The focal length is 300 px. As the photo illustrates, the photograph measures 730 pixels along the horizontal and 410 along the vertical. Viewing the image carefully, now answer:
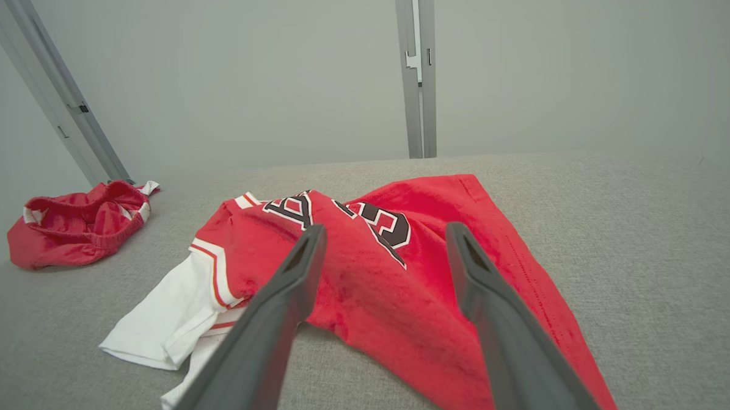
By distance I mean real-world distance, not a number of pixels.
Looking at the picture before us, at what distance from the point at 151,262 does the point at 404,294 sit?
0.312 meters

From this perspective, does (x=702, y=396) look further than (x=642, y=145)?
No

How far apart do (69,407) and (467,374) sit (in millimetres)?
307

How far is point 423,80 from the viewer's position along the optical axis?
0.719 m

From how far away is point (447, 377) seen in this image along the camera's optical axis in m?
0.184

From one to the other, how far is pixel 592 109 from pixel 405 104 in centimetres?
42.6

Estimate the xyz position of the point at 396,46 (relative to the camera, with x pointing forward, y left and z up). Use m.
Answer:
(0.692, -0.072, 0.363)

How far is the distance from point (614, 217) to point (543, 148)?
49.7cm

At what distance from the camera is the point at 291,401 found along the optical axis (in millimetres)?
204

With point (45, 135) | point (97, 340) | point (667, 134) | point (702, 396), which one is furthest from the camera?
point (45, 135)

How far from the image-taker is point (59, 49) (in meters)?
0.858

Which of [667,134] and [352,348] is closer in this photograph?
[352,348]

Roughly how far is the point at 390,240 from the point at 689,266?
0.252 m

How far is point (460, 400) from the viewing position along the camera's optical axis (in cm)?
17.7

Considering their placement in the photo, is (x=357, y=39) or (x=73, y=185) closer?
(x=357, y=39)

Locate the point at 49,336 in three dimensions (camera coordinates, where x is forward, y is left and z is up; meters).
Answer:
(0.288, 0.309, -0.129)

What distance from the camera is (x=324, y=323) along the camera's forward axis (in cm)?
22.4

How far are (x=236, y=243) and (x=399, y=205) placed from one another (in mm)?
172

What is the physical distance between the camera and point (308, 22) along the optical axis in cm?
70.2

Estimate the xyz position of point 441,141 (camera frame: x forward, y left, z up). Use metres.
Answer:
(0.785, -0.200, 0.166)

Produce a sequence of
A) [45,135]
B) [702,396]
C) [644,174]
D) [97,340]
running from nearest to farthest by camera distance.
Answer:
1. [702,396]
2. [97,340]
3. [644,174]
4. [45,135]

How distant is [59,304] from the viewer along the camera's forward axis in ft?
1.052

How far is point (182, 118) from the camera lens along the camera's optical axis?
0.900 meters
